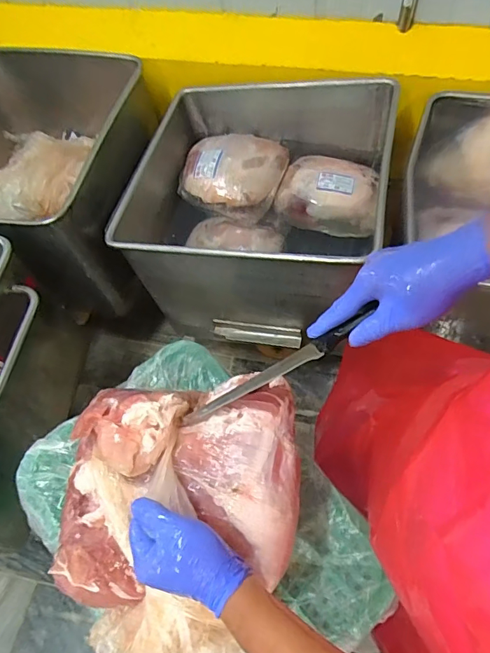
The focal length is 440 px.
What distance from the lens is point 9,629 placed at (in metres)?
1.168

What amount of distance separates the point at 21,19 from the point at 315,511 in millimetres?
1685

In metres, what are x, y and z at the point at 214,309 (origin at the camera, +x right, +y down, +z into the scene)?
(-0.085, -0.049, 1.249)

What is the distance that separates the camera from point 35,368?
1148 millimetres

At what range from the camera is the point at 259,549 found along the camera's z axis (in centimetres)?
49.0

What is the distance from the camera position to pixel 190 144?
1.436 m

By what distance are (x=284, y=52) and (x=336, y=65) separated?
185mm

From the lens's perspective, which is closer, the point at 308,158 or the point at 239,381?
the point at 239,381

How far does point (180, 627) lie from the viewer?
48.1 centimetres

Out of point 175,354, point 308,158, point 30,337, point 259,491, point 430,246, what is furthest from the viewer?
point 308,158

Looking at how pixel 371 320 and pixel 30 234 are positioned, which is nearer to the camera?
pixel 371 320

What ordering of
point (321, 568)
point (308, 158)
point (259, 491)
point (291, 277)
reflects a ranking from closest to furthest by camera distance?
1. point (259, 491)
2. point (321, 568)
3. point (291, 277)
4. point (308, 158)

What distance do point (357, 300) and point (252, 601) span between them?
11.56 inches

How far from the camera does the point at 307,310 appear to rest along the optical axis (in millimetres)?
1141

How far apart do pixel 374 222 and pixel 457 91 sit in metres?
0.406

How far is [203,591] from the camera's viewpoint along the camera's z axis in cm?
41.0

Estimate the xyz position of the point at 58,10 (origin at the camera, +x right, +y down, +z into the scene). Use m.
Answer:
(-0.587, -0.998, 1.401)

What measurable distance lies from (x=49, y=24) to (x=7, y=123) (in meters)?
0.350

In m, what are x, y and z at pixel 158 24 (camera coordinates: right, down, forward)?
(-0.256, -0.901, 1.316)

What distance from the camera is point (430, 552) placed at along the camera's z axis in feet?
1.058

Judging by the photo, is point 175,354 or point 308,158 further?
point 308,158

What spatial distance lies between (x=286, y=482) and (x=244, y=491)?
0.055 meters

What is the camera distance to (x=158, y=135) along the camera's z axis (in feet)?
4.336
